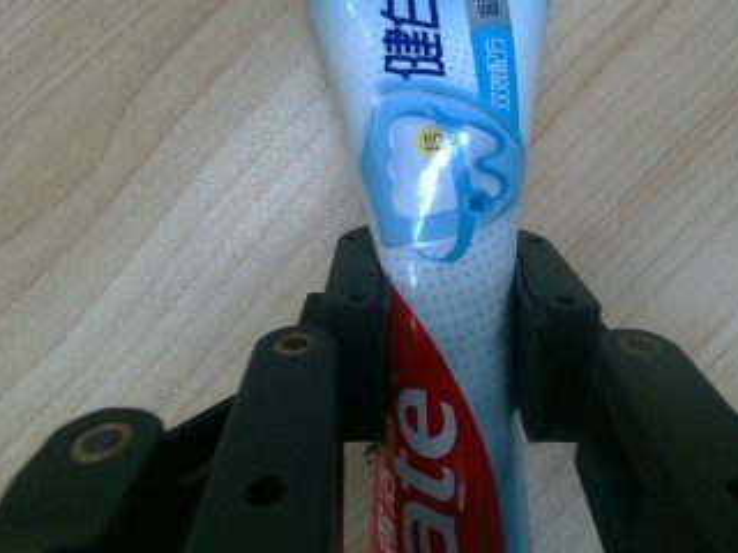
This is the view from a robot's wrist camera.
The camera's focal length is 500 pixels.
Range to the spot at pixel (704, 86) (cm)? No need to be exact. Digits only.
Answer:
12
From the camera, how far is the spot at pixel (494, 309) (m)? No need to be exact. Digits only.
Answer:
0.09
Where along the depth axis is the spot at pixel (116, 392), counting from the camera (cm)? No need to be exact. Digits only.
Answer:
12
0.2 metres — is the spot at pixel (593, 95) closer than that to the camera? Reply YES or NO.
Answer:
YES.
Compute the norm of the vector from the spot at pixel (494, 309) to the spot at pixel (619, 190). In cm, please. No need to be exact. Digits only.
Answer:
6
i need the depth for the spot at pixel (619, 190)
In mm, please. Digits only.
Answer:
119
